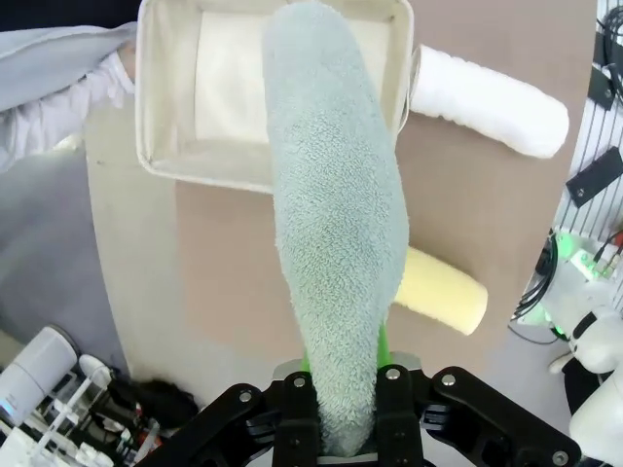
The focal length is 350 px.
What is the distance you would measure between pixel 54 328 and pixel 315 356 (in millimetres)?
3017

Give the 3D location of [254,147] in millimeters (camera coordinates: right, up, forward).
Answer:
(-77, 124, 467)

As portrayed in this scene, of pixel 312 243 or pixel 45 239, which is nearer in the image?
pixel 312 243

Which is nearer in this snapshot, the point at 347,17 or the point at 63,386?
the point at 347,17

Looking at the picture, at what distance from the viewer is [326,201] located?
0.427 ft

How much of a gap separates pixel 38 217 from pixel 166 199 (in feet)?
3.590

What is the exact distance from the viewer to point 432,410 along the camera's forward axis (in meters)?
0.096

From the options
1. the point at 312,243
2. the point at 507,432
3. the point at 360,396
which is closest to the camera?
the point at 507,432

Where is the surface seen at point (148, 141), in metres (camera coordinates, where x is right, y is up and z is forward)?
(-0.191, 0.114, 0.374)

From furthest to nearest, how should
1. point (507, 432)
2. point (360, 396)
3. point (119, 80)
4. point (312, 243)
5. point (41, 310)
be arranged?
point (41, 310)
point (119, 80)
point (312, 243)
point (360, 396)
point (507, 432)

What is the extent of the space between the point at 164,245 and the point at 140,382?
1.373m

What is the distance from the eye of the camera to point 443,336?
0.580 m

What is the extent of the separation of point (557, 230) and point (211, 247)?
2.189 ft

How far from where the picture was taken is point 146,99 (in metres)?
0.352

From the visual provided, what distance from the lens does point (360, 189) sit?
0.134m

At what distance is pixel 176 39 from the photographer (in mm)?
377

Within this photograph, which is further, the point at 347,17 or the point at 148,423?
the point at 148,423

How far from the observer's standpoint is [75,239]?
177.0cm

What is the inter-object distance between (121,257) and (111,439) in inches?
57.88

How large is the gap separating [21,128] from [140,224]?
4.338 feet

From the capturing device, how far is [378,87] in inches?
16.43

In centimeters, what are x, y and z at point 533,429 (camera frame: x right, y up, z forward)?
(6.0, -5.2, 7.2)

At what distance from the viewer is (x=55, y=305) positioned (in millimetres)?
2115
